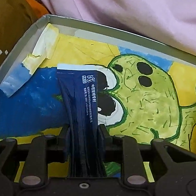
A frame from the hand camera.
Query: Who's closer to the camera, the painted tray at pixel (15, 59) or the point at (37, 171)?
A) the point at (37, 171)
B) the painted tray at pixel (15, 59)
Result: A
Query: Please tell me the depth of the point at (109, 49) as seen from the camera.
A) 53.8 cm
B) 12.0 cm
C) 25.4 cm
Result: C
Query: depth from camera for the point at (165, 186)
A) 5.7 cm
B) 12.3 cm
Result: A
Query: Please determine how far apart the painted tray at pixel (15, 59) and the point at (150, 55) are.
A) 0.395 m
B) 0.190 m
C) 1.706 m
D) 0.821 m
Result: B
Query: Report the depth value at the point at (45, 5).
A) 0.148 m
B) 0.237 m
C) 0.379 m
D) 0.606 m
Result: B
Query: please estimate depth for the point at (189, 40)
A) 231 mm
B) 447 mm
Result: A
